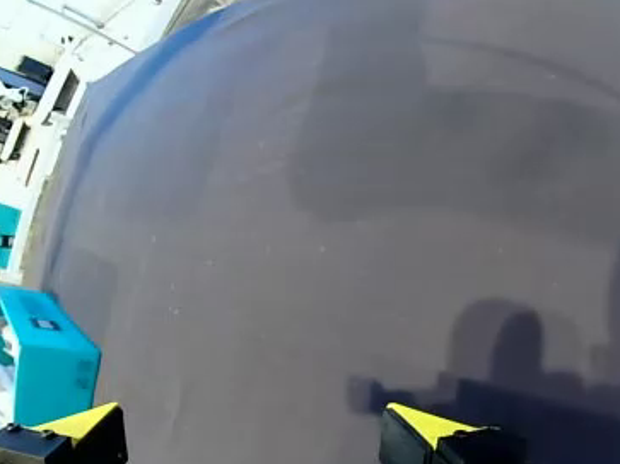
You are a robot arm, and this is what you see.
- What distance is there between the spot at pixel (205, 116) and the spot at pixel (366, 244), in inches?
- ~12.5 in
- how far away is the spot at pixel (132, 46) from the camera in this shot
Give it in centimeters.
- Roughly 253.7 cm.
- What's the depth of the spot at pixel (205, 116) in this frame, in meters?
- It's about 0.481 m away.
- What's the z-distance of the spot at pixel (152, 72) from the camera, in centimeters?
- Somewhere near 65.1 cm.
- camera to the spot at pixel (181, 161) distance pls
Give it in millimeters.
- 480 mm or so.
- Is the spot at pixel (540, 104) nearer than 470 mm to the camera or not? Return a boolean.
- True
